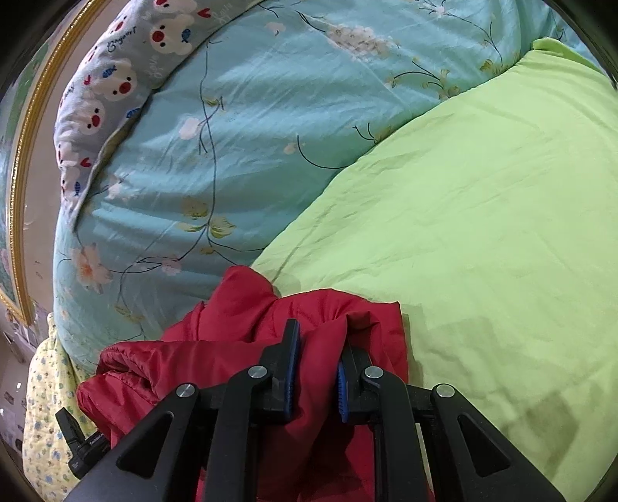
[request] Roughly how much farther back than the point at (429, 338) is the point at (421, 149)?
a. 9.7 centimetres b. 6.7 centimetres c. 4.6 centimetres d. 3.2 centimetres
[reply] b
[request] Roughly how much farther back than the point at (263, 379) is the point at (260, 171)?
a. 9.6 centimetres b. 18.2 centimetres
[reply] b
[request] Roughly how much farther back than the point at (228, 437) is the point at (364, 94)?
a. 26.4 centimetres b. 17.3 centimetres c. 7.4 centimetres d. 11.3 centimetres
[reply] b
